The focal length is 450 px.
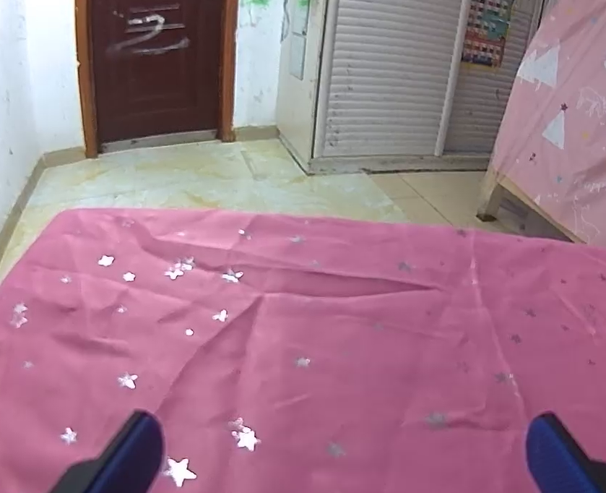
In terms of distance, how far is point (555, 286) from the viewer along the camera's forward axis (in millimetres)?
299

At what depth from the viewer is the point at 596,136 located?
4.507 feet

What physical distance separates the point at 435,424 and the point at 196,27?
8.462ft

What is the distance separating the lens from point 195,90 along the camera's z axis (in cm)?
249.2

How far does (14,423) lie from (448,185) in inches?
94.58

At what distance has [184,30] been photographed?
227.3 centimetres

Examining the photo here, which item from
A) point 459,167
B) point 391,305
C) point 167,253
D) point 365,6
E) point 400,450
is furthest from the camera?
point 459,167

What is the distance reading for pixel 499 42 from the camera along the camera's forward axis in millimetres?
2202

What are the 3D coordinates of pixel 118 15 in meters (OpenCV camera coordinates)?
(-1.043, -1.304, 2.091)

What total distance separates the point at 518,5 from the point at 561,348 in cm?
260.3

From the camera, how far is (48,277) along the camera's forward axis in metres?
0.270

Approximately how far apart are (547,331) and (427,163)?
2.328 meters

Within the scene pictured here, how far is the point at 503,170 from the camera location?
1843 millimetres

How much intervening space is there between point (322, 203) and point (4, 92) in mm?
1644

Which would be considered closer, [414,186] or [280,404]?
[280,404]

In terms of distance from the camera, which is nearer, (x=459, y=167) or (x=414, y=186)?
(x=414, y=186)

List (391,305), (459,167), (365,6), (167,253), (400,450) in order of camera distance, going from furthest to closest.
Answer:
(459,167), (365,6), (167,253), (391,305), (400,450)

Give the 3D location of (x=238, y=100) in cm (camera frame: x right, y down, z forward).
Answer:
(-39.7, -89.1, 258.9)

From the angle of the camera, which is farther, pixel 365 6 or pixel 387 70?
pixel 387 70

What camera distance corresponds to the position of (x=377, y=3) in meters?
1.879

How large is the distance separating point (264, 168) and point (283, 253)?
2.087 meters

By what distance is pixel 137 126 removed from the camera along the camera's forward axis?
2480 mm

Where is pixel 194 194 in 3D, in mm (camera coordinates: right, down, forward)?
(-512, -250, 2061)
